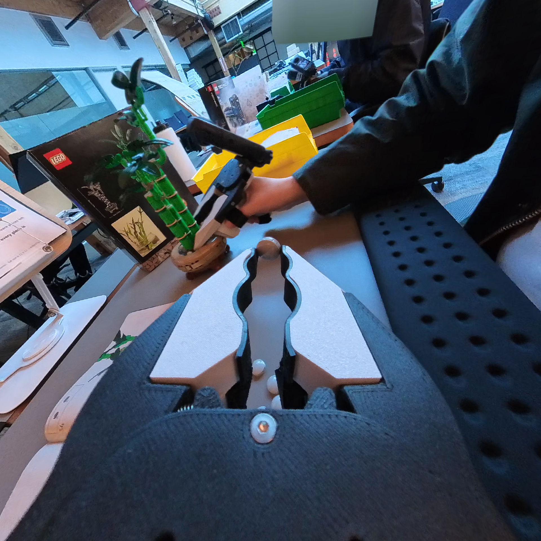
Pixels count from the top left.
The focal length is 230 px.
### How far away does pixel x=517, y=352 sit from the point where this was shot? A rough figure will do.
15 cm

### What's the camera depth reading for the round tan pot near x=202, y=257? A rough figure will do.
37 cm

### Give the depth of the black lego box near x=88, y=181 relative to the camera. A rough figure will do.
40 cm

